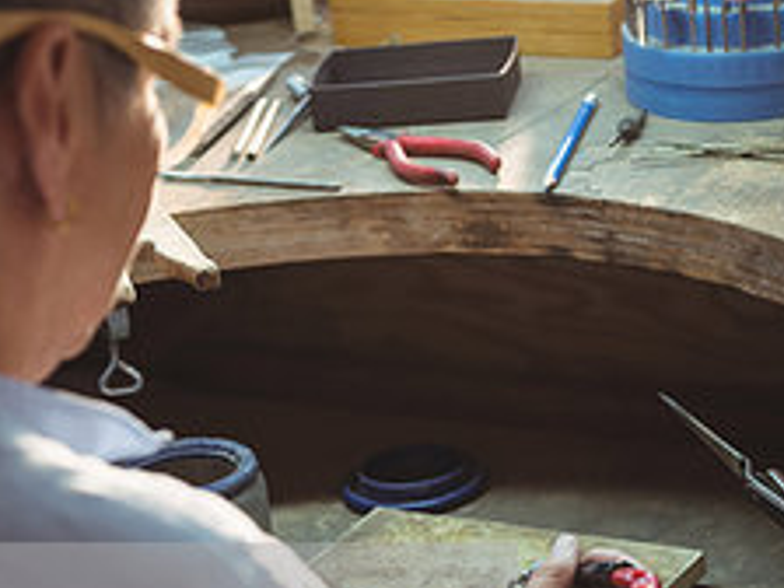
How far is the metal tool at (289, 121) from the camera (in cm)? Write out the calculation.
Opposite edges: (296, 74), (270, 152)
Actual size across the view ~ 9.2 cm
Size in pixels = sqrt((296 - 270)**2 + (152 - 74)**2) = 82 px
Focal length ~ 2090 px
Depth = focal length * actual size / size in pixels = 2090 * 9.2 / 82 = 234.5 cm
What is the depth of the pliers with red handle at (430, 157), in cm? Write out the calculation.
Opposite edges: (344, 140), (500, 155)
Actual size across the view ~ 15.9 cm
Size in pixels = sqrt((500 - 344)**2 + (155 - 140)**2) = 157 px
Depth = focal length * actual size / size in pixels = 2090 * 15.9 / 157 = 211.7 cm
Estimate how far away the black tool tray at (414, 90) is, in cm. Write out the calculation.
Opposite edges: (310, 93), (521, 77)
Actual size across the view ~ 22.8 cm
Size in pixels = sqrt((521 - 310)**2 + (93 - 77)**2) = 212 px
Depth = focal length * actual size / size in pixels = 2090 * 22.8 / 212 = 224.8 cm
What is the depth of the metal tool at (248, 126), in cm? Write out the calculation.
Opposite edges: (263, 96), (233, 165)
Actual size across the view ~ 8.2 cm
Size in pixels = sqrt((263 - 233)**2 + (165 - 96)**2) = 75 px
Depth = focal length * actual size / size in pixels = 2090 * 8.2 / 75 = 228.5 cm
